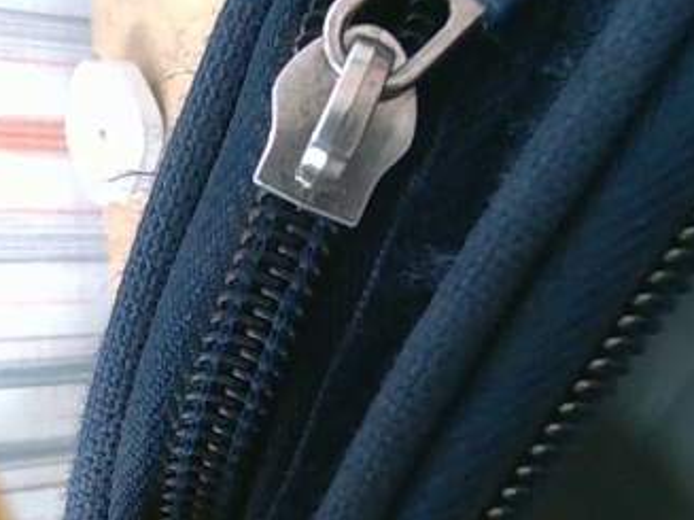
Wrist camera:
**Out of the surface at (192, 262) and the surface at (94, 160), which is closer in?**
The surface at (192, 262)

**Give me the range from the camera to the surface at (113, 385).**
Approximately 7.5 cm

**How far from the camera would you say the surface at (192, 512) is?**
Approximately 7.4 cm

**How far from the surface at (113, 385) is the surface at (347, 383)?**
Approximately 2.2 cm

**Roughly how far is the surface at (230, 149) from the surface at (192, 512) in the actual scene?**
Approximately 3.3 cm

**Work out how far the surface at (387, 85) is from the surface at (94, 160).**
Approximately 60.5 cm

